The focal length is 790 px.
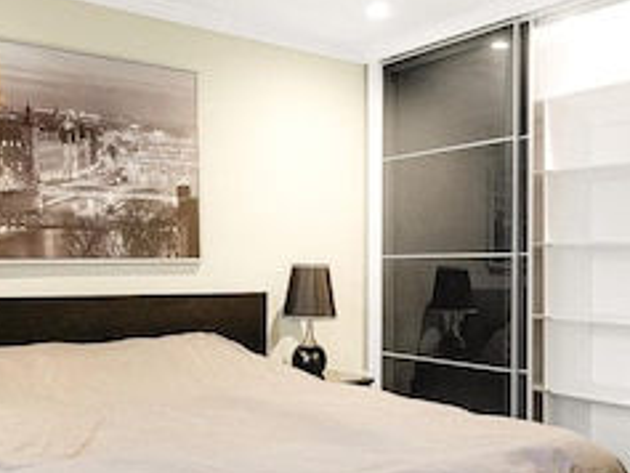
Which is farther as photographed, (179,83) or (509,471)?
(179,83)

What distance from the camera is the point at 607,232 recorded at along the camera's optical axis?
393 centimetres

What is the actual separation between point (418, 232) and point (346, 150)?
742 millimetres

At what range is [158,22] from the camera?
169 inches

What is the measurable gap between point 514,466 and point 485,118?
247 centimetres

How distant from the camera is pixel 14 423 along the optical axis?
2.74m

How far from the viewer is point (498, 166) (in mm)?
4163

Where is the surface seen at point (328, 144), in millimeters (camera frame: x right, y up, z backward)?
(101, 561, -4919)

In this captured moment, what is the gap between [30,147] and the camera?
383 cm

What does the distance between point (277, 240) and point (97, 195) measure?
1104 mm

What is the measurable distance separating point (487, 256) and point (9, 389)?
2.42 m

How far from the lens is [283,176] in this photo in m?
4.71

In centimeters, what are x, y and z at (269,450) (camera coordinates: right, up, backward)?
(-13, -65, -239)

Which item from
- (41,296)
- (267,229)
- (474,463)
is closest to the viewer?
(474,463)

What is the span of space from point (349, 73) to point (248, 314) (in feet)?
5.61

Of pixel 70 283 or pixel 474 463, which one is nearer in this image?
pixel 474 463

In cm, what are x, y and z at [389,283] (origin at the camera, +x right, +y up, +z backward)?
(48, -30, -487)

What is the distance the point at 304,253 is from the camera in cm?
477

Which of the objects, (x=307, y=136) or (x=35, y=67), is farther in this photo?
(x=307, y=136)

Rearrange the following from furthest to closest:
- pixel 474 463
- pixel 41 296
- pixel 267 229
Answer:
1. pixel 267 229
2. pixel 41 296
3. pixel 474 463

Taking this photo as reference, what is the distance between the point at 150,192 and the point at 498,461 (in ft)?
8.38

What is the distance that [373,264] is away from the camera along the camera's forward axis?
16.3 ft

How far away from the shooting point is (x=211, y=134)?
14.5 feet
